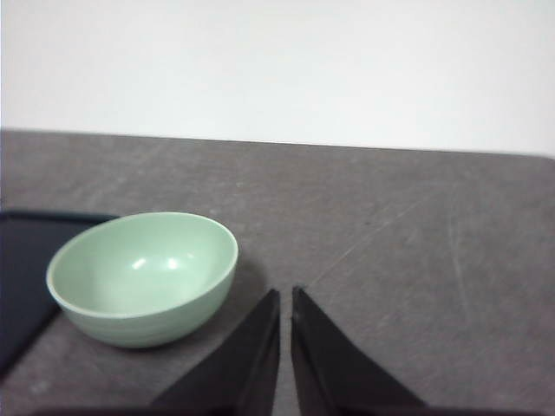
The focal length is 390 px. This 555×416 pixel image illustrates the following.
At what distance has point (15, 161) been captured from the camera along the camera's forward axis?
0.61 m

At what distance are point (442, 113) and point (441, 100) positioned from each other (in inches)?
0.90

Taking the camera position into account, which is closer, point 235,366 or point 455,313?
point 235,366

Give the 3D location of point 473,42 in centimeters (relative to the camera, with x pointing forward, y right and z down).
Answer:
(62.8, 29.9, -26.3)

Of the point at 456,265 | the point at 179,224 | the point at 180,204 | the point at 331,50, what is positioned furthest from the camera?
the point at 331,50

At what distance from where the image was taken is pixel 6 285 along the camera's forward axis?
13.63 inches

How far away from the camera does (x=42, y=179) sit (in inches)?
21.67

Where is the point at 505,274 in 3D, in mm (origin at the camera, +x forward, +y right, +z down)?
(382, 213, 65)

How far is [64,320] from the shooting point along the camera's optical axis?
31.5cm

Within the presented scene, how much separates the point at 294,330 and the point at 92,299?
0.873 ft

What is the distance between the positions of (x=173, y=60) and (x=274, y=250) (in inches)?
17.14

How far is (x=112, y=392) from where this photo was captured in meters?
0.26

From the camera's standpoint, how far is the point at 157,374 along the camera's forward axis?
0.27 metres

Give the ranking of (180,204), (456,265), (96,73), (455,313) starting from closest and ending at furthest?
(455,313), (456,265), (180,204), (96,73)

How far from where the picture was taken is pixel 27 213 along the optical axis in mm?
453

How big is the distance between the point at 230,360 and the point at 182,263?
0.30m

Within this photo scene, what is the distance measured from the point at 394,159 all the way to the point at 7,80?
0.71 m

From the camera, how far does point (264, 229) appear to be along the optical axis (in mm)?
448

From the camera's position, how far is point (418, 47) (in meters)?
0.64

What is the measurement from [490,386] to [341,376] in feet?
0.81

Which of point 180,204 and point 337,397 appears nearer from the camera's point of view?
point 337,397

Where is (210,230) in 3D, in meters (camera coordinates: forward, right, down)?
(0.352, -0.067, 0.022)

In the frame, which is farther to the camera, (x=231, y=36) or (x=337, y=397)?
(x=231, y=36)
